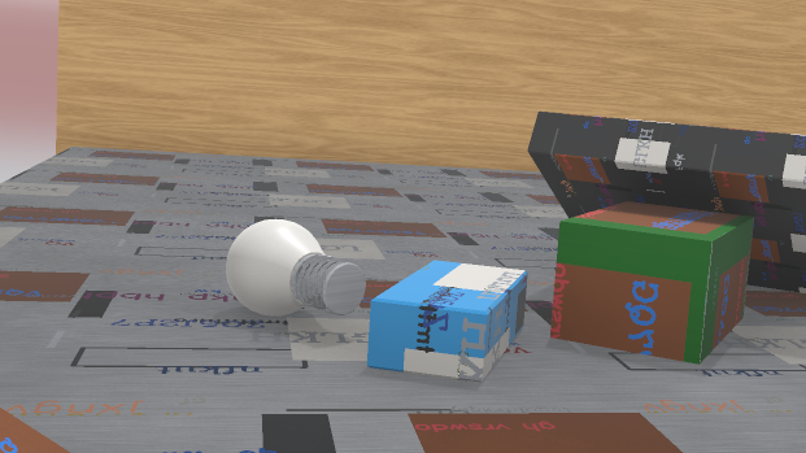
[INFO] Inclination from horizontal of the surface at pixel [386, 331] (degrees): 90
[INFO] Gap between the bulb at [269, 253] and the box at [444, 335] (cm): 1.2
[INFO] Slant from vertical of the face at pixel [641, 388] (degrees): 90
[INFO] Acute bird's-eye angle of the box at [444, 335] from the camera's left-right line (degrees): 73
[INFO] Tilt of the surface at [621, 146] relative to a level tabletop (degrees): 60
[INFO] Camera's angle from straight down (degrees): 81
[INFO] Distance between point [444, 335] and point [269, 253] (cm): 7.3
